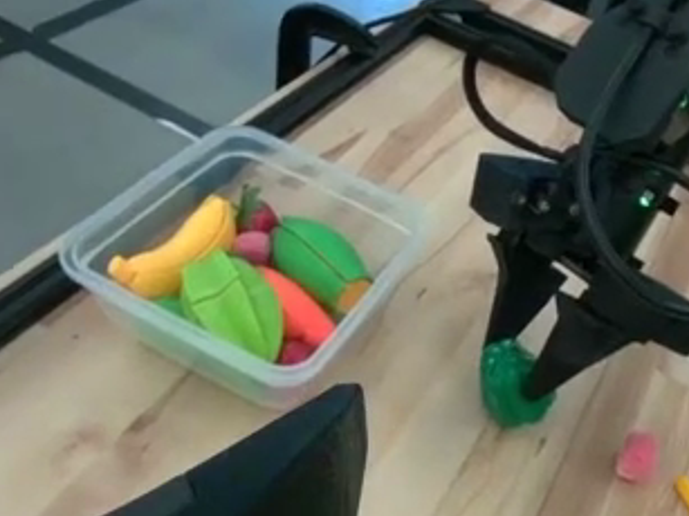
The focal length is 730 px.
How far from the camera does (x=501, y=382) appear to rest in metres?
0.431

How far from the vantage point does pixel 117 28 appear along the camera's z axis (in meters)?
2.329

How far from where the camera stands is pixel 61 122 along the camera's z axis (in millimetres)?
1993

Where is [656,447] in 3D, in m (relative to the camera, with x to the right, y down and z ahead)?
(0.200, 0.122, 0.436)

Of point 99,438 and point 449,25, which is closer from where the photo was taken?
point 99,438

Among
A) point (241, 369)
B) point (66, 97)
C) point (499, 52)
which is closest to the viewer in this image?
point (241, 369)

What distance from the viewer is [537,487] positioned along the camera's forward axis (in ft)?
1.406

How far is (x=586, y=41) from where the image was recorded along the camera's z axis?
13.77 inches

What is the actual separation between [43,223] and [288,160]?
1352mm

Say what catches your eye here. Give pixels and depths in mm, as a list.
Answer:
- yellow banana (178,250): 494 mm

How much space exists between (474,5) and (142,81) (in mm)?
1511

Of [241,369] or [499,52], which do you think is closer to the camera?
[241,369]

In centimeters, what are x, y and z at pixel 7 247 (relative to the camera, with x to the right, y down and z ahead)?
(-68.5, -1.8, 167.8)

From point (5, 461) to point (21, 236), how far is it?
138.2cm

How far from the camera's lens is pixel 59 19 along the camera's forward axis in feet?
7.637

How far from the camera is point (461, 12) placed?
0.808 meters

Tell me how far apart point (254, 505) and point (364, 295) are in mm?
366

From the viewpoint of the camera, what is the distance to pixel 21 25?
2.274 m
